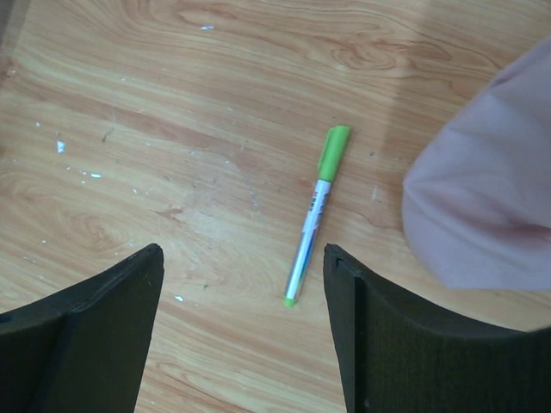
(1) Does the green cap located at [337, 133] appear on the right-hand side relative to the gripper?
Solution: Yep.
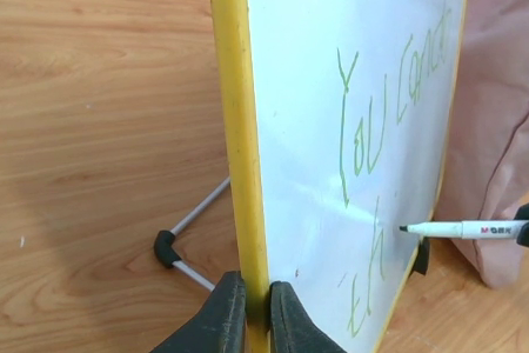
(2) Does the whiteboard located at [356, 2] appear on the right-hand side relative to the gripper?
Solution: Yep.
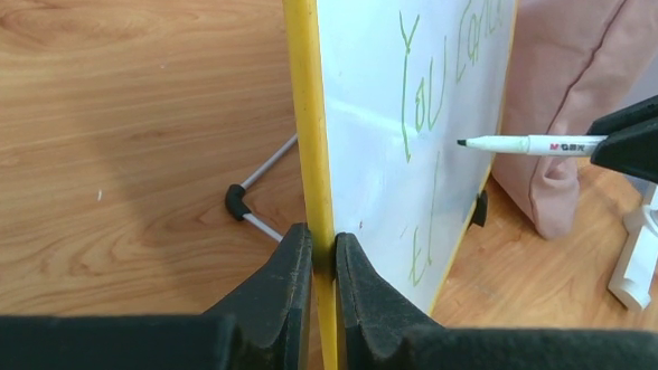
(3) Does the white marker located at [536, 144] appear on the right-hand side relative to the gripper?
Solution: Yep.
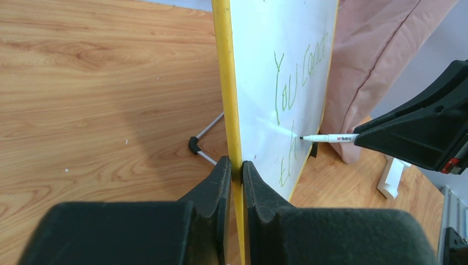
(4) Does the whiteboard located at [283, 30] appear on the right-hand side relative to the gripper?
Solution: Yep.
